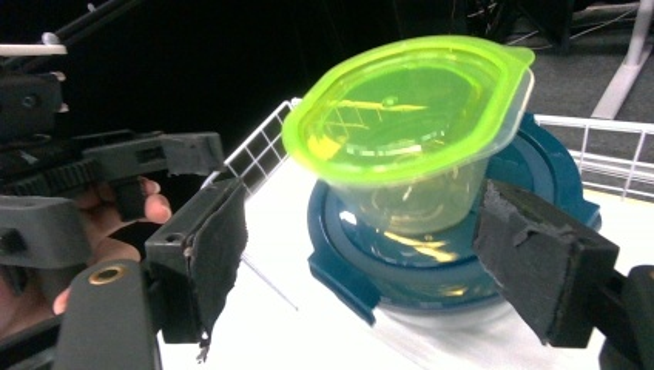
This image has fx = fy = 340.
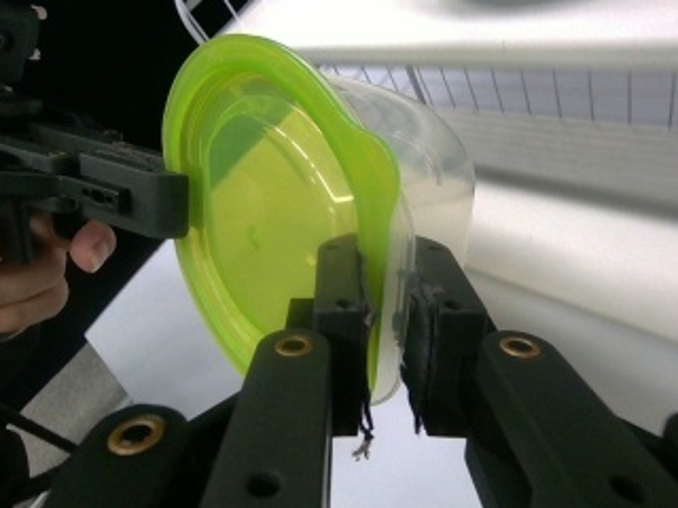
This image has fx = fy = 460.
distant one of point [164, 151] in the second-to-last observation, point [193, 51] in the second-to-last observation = point [193, 51] in the second-to-last observation
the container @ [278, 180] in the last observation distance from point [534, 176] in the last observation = 28.3cm
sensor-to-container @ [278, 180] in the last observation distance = 12.6cm
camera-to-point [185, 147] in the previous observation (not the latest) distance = 19.5cm
